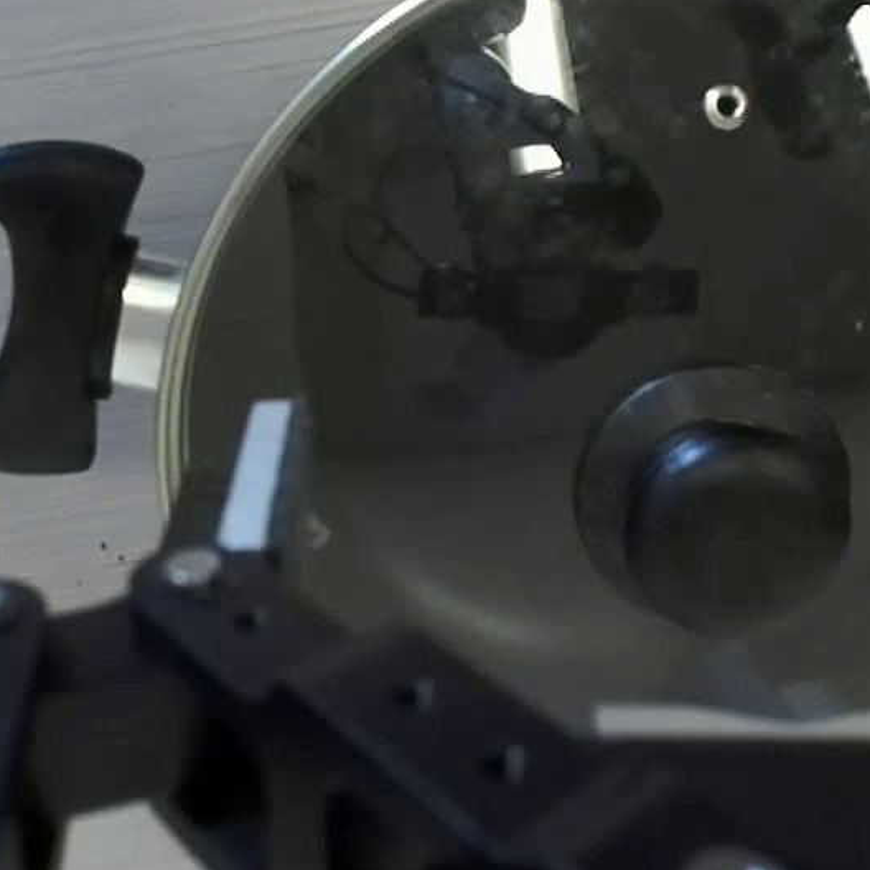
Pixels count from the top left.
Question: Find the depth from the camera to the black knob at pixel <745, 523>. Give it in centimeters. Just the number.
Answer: 25.5

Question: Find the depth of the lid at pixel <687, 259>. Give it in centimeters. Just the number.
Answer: 28.1

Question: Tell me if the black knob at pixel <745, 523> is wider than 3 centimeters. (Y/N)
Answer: Y

